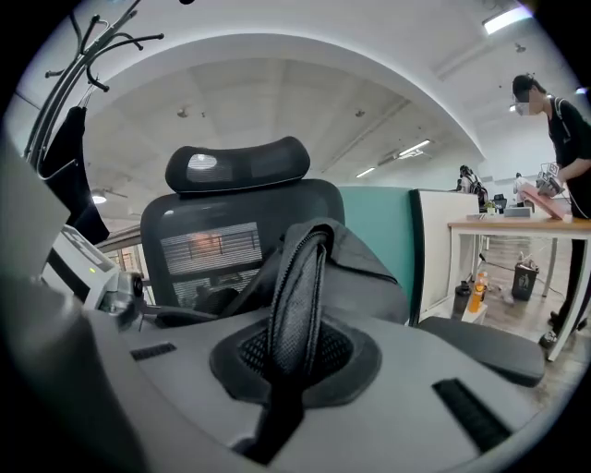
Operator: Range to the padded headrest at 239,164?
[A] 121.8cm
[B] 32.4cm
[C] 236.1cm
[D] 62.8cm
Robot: [B]
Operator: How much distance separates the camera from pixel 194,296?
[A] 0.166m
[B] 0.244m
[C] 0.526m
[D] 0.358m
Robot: [B]
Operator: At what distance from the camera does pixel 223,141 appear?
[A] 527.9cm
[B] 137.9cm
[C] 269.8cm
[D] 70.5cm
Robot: [C]
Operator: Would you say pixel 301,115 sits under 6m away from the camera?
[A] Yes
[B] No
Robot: [A]
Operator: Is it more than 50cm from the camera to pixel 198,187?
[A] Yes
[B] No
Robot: [B]
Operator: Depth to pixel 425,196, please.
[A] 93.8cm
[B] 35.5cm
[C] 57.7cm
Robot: [C]
